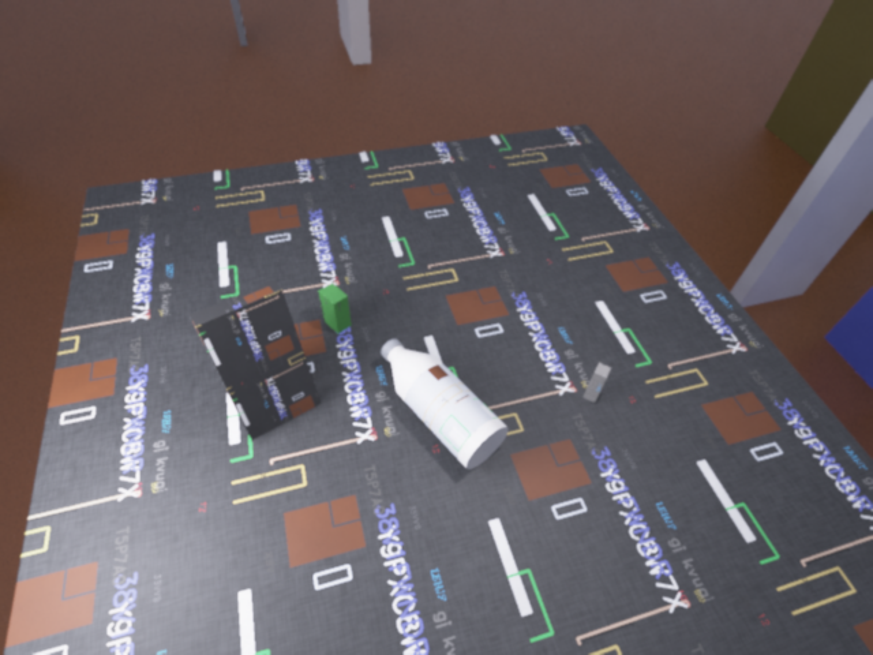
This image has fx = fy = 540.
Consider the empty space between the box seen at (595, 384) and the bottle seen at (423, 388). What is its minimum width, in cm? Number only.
13.8
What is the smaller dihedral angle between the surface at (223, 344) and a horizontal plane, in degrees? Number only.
76
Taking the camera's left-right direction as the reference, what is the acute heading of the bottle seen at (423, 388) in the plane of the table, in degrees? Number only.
50
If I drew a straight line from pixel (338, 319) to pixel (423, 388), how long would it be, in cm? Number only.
18.8
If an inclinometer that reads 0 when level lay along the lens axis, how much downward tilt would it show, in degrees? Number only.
51
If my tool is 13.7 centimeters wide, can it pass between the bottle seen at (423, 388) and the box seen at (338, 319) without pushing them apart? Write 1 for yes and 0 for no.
0
